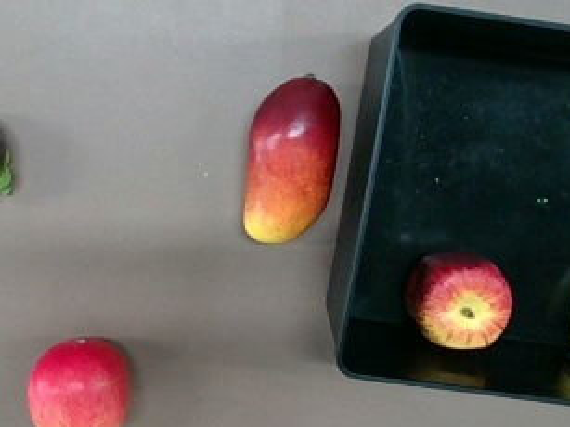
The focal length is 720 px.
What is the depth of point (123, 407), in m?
0.533
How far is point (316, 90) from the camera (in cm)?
49.3
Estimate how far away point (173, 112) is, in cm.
54.0
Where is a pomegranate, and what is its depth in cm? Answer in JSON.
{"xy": [80, 394], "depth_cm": 51.1}
